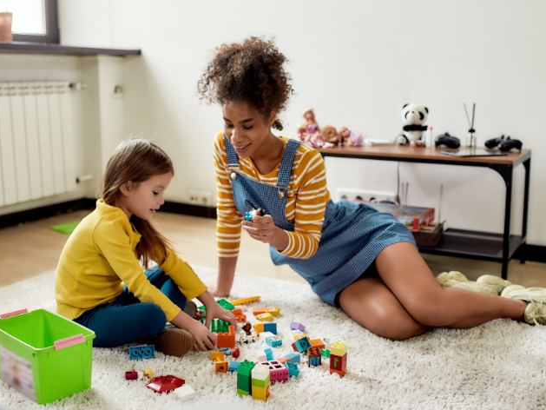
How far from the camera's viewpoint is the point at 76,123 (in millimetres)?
3220

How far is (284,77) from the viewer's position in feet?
5.05

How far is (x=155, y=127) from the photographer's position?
3255 mm

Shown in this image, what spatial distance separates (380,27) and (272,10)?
1.86 feet

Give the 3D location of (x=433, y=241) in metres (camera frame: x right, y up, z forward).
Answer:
(0.62, -0.14, 2.21)

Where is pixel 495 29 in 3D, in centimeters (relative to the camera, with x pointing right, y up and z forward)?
(91, 71, 235)

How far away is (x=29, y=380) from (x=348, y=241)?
938 millimetres

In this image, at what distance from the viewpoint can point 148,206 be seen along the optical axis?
146 cm

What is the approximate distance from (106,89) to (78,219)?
0.74 m

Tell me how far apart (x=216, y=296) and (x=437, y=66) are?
1394 millimetres

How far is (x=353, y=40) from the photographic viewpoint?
264cm

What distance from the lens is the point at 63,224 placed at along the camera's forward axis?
9.48 feet

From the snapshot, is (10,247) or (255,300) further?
(10,247)

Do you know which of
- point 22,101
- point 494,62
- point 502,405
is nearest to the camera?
point 502,405

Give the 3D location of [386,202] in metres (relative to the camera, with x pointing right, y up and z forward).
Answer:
(0.50, 0.01, 2.53)

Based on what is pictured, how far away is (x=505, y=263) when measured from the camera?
2.07 m

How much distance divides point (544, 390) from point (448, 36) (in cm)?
159

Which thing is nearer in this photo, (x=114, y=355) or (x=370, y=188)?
(x=114, y=355)

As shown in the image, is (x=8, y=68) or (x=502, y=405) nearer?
(x=502, y=405)

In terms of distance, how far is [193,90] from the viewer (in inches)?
121

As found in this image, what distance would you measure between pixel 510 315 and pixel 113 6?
2.63m

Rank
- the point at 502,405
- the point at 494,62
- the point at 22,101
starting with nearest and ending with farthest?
1. the point at 502,405
2. the point at 494,62
3. the point at 22,101

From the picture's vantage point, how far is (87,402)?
123cm
